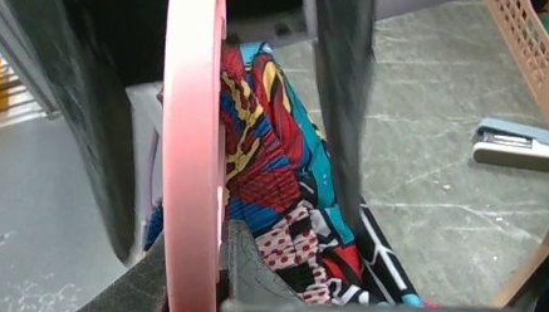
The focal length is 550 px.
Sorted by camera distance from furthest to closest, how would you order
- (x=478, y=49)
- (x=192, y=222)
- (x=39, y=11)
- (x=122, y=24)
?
(x=478, y=49) > (x=122, y=24) > (x=39, y=11) > (x=192, y=222)

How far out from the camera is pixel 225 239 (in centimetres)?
12.1

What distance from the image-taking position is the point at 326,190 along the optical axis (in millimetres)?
269

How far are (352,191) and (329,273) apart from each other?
0.309ft

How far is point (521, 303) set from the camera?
563 millimetres

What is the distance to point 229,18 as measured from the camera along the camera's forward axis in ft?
0.676

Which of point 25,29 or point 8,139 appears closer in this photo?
point 25,29

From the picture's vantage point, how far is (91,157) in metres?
0.163

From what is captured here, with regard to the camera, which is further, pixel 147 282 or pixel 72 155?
pixel 72 155

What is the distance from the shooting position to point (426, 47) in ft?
2.620

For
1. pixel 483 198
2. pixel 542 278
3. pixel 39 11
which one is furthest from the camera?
pixel 483 198

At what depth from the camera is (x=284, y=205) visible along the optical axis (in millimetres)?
263

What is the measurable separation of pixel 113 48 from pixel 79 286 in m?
0.528

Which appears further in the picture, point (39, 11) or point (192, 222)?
point (39, 11)

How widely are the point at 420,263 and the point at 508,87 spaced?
280mm

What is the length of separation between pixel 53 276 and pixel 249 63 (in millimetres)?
518

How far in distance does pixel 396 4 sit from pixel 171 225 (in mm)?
832

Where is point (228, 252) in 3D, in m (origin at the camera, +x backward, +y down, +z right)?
(-0.112, 0.020, -0.010)

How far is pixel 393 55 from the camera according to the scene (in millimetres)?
798

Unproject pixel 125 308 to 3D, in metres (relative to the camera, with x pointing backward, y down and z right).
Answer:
(-0.083, 0.024, -0.023)

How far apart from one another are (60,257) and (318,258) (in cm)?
52.4

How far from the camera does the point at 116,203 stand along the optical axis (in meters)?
0.164

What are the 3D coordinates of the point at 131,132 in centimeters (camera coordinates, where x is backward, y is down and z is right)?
(-19.1, -0.8, -5.1)
